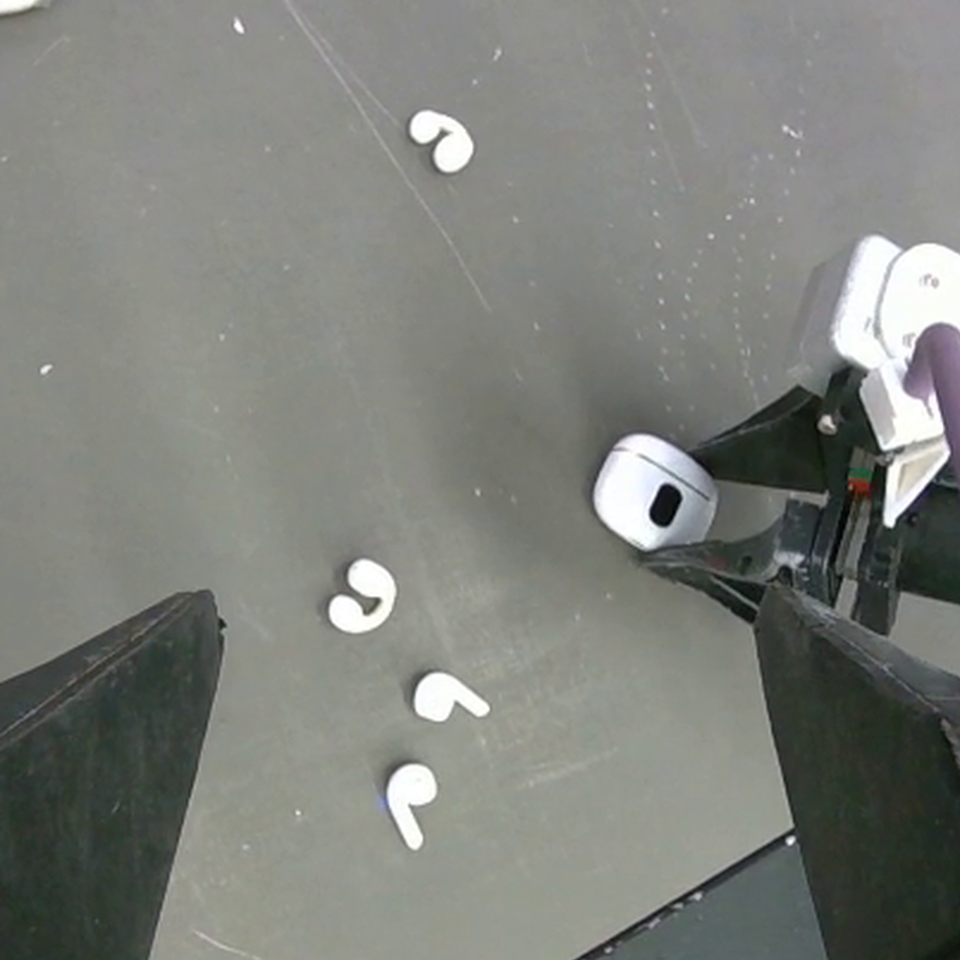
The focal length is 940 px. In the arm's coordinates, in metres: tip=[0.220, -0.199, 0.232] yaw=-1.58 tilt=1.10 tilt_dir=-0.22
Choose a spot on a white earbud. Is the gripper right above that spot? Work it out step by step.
White earbud: pixel (409, 789)
Where the gripper would land: (270, 644)
Error right in the picture ~ 0.052 m
Error up in the picture ~ -0.054 m
Picture right, in the arm's axes = (cos(yaw), sin(yaw)) = (cos(-1.58), sin(-1.58)) = (-0.009, -1.000)
Picture up, in the arm's axes = (-sin(yaw), cos(yaw)) = (1.000, -0.009)
Move = error right * picture right + error up * picture up = 0.052 * (-0.009, -1.000) + (-0.054) * (1.000, -0.009) = (-0.054, -0.052) m
Target = tip + move = (0.220, -0.199) + (-0.054, -0.052) = (0.166, -0.251) m
Distance to move = sqrt((-0.054)**2 + (-0.052)**2) = 0.075 m
Lined up (within 0.02 m)? 0.075 >= 0.02, so no
